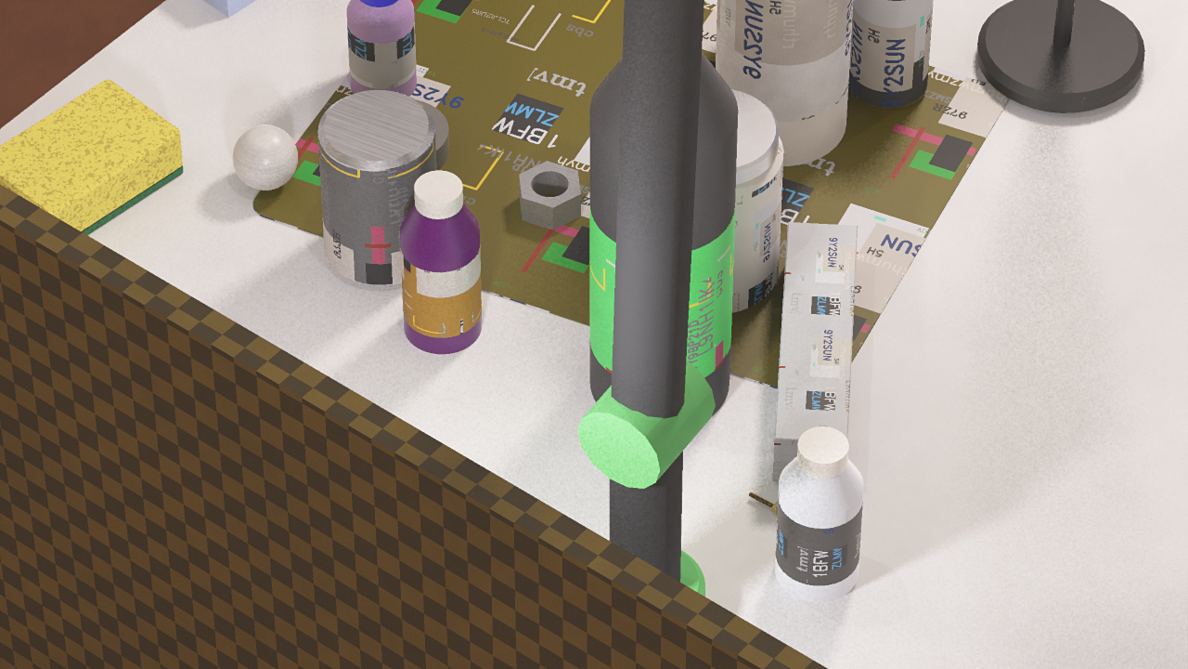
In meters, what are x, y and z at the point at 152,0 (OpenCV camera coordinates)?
(-0.413, -0.313, 4.316)

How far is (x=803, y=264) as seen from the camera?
2.919 metres

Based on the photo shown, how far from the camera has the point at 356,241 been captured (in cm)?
292.9

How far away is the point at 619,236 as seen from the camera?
252.1 cm

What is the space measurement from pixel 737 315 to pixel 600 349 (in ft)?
0.431

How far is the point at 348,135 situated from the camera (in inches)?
114.11

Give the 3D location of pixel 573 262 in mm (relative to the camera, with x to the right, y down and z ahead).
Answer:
(-13, -46, 2975)

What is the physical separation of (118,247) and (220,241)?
66mm

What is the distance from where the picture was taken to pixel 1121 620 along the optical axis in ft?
9.066

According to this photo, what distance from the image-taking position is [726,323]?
111.71 inches

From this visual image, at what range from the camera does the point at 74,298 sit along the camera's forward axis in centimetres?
243.8

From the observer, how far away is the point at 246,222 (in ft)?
9.853

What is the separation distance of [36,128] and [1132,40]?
28.92 inches

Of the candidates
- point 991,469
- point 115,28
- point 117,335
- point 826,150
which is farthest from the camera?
point 115,28

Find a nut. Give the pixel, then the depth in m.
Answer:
(549,184), 3.014 m

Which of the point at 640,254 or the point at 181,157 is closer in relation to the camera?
the point at 640,254

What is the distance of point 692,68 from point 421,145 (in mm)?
497

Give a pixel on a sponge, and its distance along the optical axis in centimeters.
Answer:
[93, 157], 299.0 centimeters

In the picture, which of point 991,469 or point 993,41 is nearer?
point 991,469
